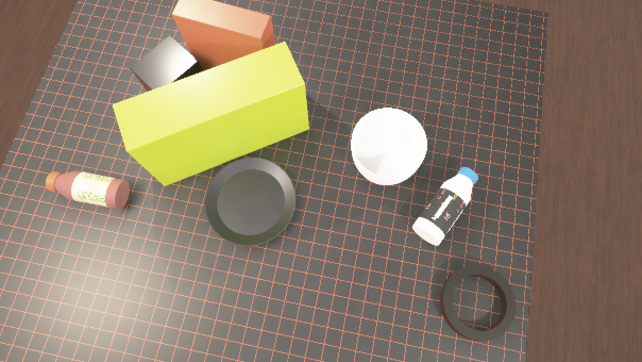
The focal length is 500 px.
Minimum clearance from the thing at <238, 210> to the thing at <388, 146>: 10.0 centimetres
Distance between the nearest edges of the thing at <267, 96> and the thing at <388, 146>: 7.4 centimetres
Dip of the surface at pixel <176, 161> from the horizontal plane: 90°
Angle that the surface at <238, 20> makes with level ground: 0°
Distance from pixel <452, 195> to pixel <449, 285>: 12.9 centimetres
